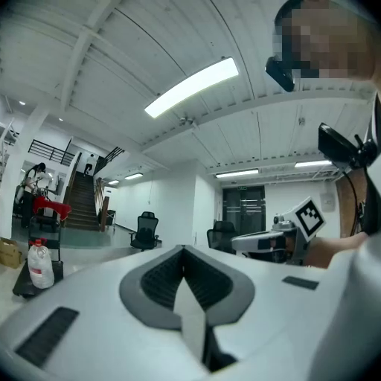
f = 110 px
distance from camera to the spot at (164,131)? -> 215.0 centimetres
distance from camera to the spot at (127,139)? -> 229.5 centimetres
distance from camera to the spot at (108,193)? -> 506.8 centimetres
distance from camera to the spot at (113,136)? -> 203.6 centimetres
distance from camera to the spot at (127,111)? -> 159.3 centimetres
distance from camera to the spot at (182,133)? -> 194.5 centimetres
